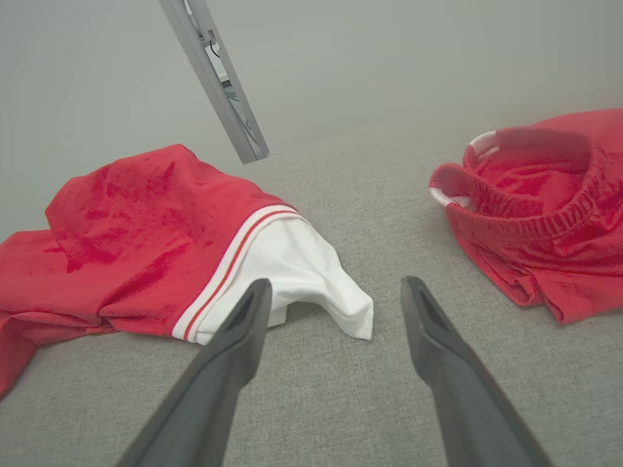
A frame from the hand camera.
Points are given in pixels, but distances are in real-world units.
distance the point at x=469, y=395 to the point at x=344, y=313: 116 mm.
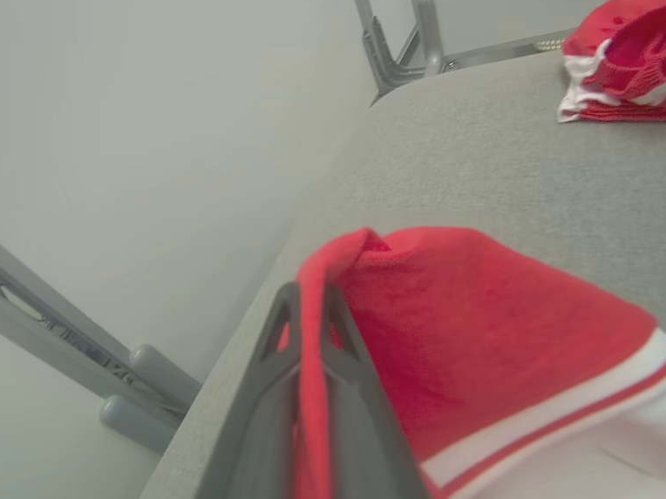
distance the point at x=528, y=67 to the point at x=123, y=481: 691 mm.
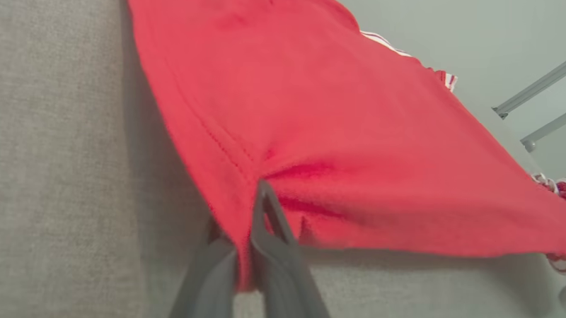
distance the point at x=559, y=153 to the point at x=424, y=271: 1199 mm.
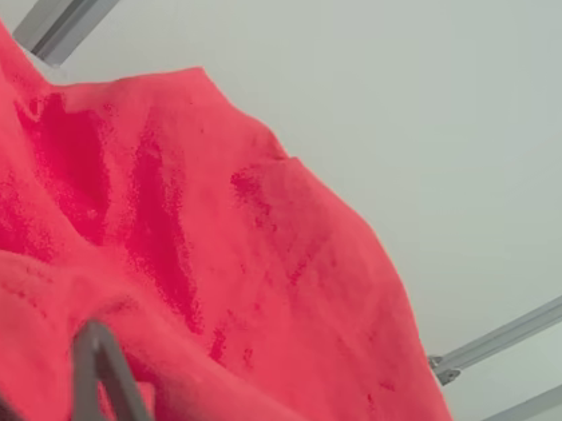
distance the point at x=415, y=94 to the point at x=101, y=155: 690 mm.
